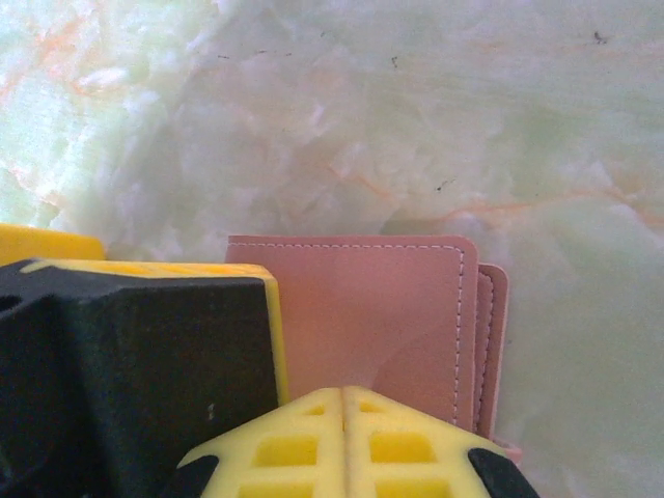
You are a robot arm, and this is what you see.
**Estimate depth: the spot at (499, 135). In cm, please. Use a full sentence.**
The spot at (499, 135) appears at a camera distance of 10.8 cm.

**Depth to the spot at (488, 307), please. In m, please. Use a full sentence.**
From the lens, the spot at (488, 307) is about 0.100 m away.

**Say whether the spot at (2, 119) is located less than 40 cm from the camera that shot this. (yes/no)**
yes

